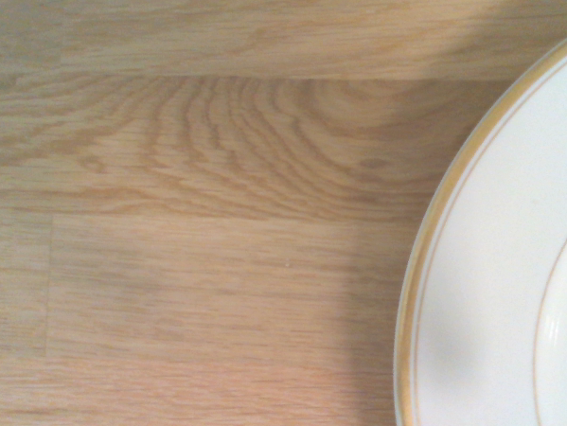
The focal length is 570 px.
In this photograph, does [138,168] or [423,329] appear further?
[138,168]

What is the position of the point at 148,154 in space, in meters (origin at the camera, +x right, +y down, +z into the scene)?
(-0.048, -0.021, 0.207)

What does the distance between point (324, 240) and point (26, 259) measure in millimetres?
106

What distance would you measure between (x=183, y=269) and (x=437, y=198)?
0.297 feet

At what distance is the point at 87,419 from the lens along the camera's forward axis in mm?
203

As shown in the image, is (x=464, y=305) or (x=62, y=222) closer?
(x=464, y=305)

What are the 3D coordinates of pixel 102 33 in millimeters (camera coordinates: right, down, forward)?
(-65, -65, 210)

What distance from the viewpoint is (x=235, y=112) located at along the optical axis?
20.6 cm

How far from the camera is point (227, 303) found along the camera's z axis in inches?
7.95

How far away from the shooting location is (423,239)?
0.177m

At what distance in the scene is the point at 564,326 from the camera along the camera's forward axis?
0.183 meters

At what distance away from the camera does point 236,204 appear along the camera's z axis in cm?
20.4

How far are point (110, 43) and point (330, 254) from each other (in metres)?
0.110

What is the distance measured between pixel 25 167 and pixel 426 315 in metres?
0.148

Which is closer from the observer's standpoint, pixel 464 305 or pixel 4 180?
pixel 464 305

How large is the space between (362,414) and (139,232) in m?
0.100

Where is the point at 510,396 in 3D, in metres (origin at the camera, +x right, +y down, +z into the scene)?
(0.070, 0.056, 0.177)

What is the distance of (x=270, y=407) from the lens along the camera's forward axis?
0.199 metres

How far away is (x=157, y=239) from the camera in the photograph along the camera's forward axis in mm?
205

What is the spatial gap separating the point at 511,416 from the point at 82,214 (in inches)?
6.18

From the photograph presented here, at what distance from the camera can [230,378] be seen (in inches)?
7.90
